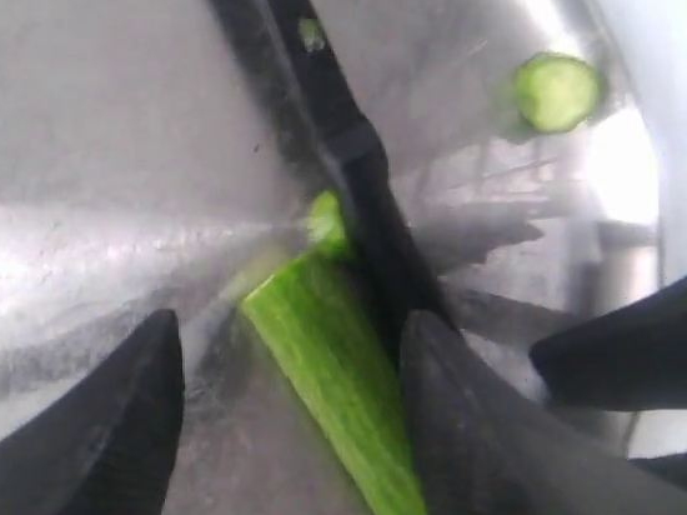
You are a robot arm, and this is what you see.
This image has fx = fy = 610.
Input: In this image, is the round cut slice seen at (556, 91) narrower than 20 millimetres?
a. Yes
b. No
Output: b
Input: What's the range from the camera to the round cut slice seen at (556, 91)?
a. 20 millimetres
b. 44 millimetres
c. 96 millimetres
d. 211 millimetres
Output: d
